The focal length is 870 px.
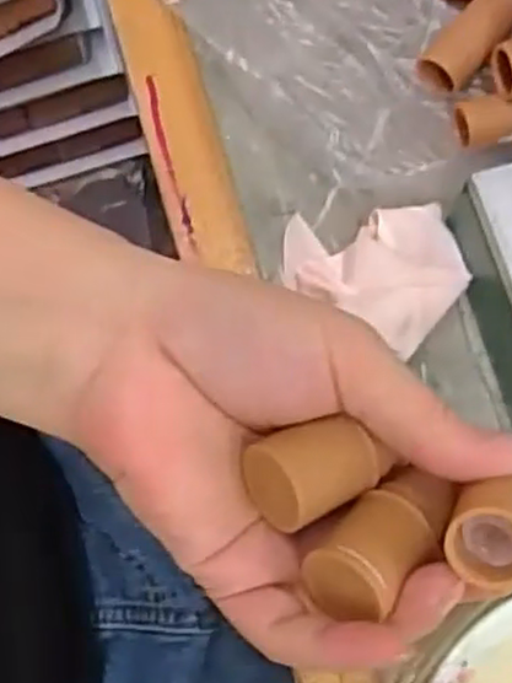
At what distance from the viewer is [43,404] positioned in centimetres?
22.8

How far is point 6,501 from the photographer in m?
0.304

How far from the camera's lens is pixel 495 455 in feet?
0.690

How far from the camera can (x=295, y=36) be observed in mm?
377

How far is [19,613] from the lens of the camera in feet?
1.039

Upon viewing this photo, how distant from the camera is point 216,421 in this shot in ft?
0.736

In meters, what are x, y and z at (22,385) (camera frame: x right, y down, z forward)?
(-0.061, 0.012, 0.228)

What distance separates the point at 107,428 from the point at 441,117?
22.1 cm

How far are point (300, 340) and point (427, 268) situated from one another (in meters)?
0.126

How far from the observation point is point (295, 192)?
1.180 feet

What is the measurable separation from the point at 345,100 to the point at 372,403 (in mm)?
193

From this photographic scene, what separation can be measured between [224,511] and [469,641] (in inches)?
4.58

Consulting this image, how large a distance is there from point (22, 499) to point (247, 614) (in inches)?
5.02

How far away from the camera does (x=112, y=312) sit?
223 mm

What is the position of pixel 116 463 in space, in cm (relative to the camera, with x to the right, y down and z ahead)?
(-3.5, 3.1, 21.9)

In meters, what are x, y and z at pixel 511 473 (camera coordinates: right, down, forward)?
(0.063, 0.033, 0.211)

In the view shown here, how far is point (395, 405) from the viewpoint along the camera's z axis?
0.703ft
